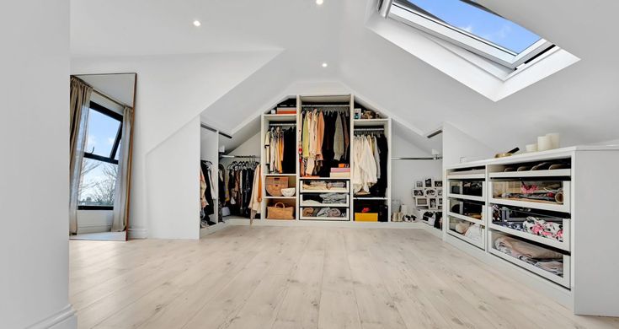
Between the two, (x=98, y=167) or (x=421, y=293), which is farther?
(x=98, y=167)

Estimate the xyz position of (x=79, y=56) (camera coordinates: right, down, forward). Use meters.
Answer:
(-2.78, -1.31, 3.52)

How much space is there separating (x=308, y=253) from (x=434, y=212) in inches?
101

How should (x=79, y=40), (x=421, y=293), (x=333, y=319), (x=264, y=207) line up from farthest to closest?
(x=264, y=207) > (x=79, y=40) > (x=421, y=293) > (x=333, y=319)

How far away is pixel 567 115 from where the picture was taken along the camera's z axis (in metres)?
2.07

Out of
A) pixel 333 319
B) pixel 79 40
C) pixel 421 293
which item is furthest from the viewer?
pixel 79 40

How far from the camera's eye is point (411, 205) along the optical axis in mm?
4922

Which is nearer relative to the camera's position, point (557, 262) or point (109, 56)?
point (557, 262)

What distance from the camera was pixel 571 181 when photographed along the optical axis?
5.44 feet

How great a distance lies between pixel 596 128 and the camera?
1987 mm

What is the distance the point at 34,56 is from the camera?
940 mm

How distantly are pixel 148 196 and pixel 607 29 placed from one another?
416cm

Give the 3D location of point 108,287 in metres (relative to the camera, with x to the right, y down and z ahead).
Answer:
(-1.33, 0.81, 1.92)

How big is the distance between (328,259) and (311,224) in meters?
1.89

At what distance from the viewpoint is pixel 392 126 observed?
4758 millimetres

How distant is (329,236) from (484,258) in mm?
1729

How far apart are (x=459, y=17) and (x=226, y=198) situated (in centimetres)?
390

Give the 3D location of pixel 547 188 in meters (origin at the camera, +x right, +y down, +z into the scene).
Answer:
(1.62, 0.16, 1.98)

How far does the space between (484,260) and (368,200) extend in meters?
2.34

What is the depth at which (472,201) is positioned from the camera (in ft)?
9.54

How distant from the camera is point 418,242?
135 inches

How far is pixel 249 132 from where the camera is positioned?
16.6ft

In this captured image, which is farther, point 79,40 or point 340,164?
point 340,164
